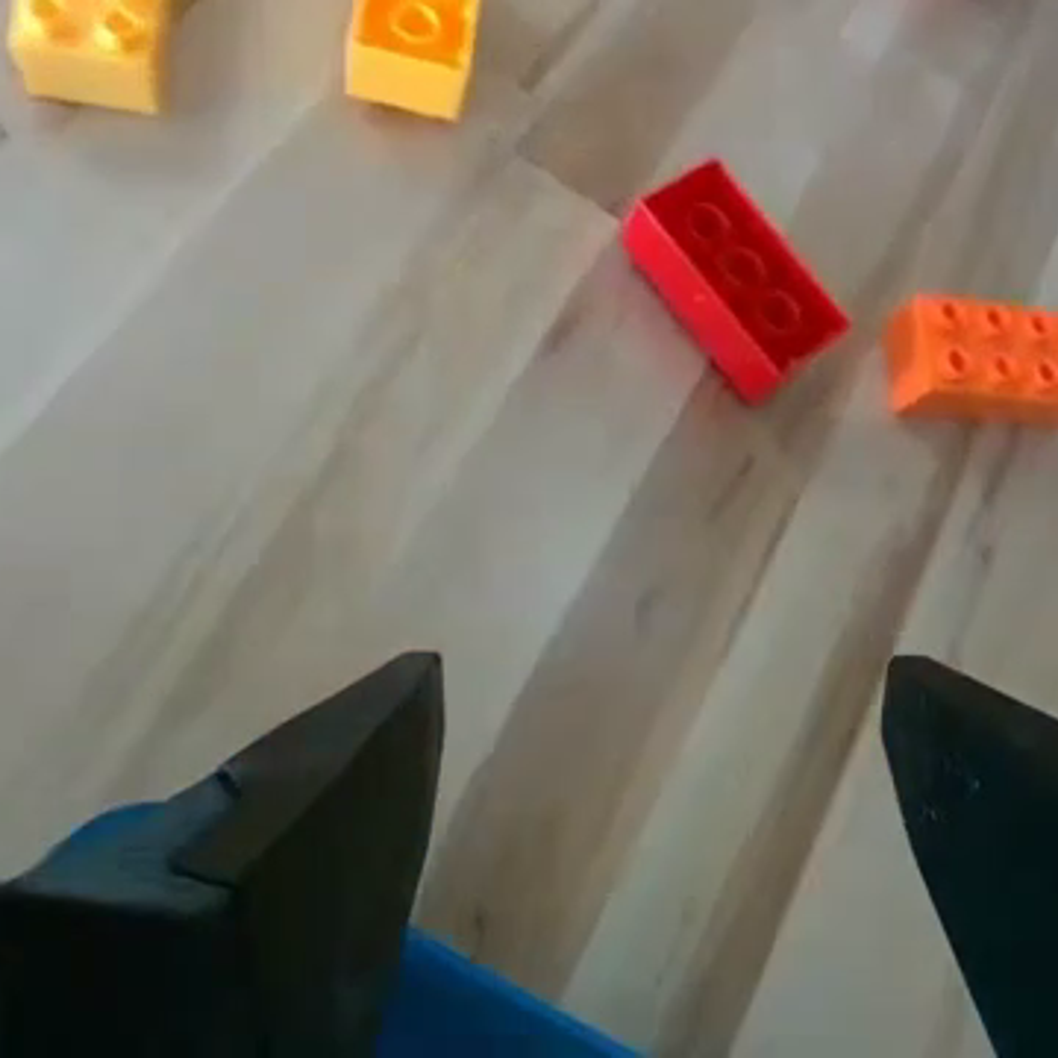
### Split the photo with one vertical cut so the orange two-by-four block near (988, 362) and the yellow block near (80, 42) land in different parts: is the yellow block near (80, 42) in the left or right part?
Left.

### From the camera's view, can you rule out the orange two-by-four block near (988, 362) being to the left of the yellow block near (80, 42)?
Yes.

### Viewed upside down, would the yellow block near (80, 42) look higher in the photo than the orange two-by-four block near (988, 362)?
No.

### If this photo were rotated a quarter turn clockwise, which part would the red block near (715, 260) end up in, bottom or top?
Bottom.

